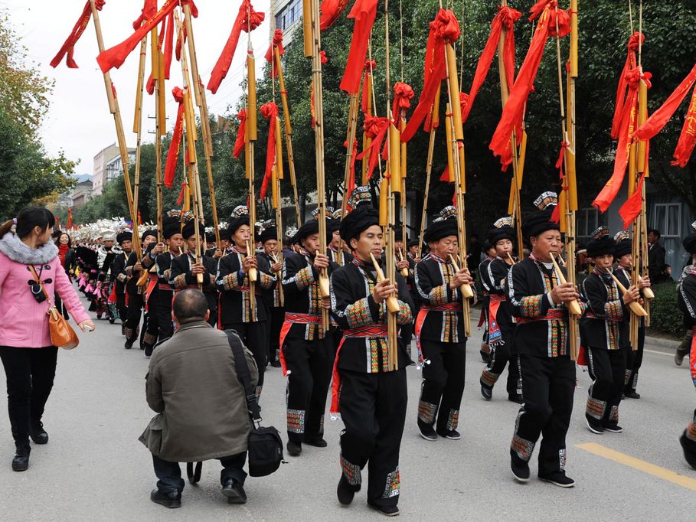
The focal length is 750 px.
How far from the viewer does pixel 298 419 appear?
571 cm

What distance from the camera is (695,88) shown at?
6.84 m

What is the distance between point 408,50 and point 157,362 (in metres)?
15.2

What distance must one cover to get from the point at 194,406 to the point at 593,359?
364cm

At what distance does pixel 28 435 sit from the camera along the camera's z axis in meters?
5.31

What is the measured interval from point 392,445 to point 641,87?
4.33 metres

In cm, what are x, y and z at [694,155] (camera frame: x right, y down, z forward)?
(656, -199, 1408)

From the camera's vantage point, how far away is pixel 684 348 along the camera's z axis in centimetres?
912

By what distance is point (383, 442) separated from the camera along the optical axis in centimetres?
436

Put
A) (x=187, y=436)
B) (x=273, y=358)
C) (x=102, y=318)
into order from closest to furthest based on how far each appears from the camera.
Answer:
(x=187, y=436) → (x=273, y=358) → (x=102, y=318)

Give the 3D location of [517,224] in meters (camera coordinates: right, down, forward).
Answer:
(1.58, -0.34, 6.90)

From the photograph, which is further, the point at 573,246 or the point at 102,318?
the point at 102,318

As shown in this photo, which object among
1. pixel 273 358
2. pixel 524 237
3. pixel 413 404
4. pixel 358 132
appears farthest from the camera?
pixel 358 132

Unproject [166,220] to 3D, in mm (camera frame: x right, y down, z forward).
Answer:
(-2315, -522, 9536)

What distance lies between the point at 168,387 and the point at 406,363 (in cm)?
140

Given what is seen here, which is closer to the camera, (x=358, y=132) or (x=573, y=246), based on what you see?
(x=573, y=246)

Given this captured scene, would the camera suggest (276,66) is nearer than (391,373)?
No

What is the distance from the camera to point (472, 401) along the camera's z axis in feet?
25.2

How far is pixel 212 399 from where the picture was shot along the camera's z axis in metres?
4.32

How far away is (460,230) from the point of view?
204 inches

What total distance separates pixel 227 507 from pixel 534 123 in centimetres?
1152

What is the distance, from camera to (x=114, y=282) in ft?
44.0

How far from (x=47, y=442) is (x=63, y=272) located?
1357 millimetres
